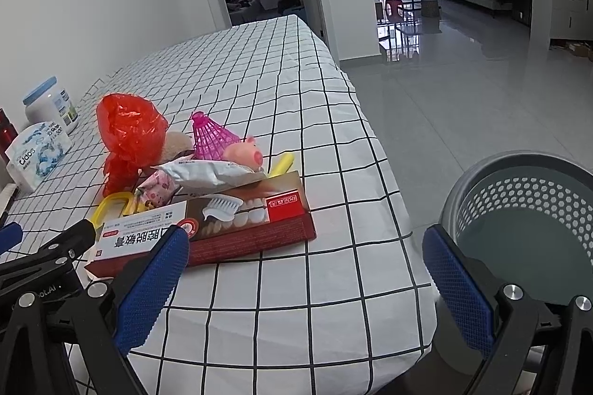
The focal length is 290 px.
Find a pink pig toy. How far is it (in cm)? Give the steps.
Pixel: (248, 153)
Edge pixels: (228, 145), (263, 157)
Span in pixels = √((263 − 228)² + (157 − 145)²) = 37 px
Real span ≈ 4.2 cm
Distance = focal length × real span ÷ span in pixels = 290 × 4.2 ÷ 37 = 32.9 cm
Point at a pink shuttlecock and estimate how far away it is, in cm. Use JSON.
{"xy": [209, 134], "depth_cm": 32.9}
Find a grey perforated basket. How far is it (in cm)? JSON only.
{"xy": [539, 238], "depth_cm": 30.6}
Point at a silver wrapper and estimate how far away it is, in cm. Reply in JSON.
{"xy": [209, 172], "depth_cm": 25.3}
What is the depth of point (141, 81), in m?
0.772
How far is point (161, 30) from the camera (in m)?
1.568
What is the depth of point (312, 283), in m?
0.203
